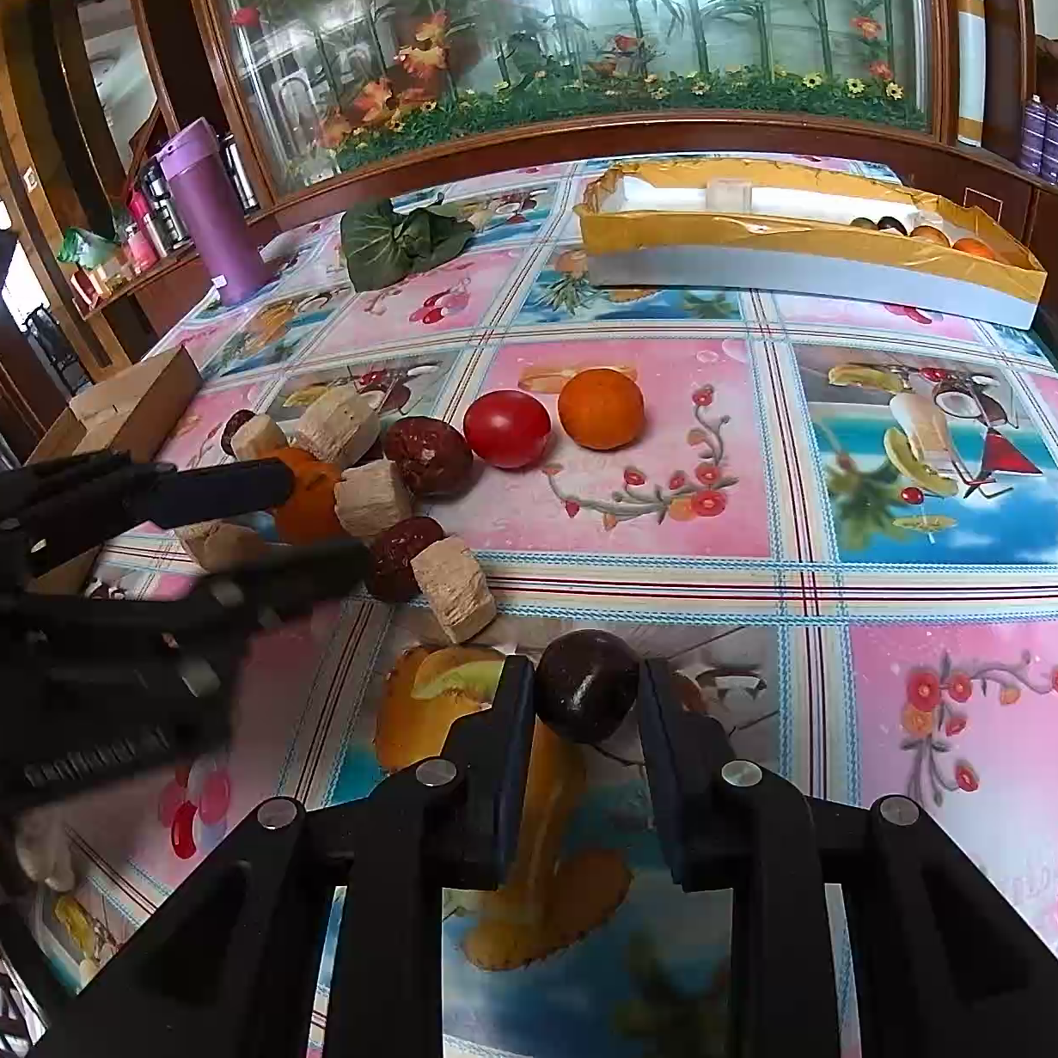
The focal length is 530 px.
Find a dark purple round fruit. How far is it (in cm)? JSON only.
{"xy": [589, 685], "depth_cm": 11.0}
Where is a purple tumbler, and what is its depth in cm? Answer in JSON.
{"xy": [210, 208], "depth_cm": 36.5}
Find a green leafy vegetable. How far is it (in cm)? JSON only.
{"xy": [400, 242], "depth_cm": 35.8}
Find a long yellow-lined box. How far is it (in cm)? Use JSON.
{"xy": [812, 272], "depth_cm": 24.5}
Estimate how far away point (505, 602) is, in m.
0.17
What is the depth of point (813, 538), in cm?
16.2
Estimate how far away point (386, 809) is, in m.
0.07
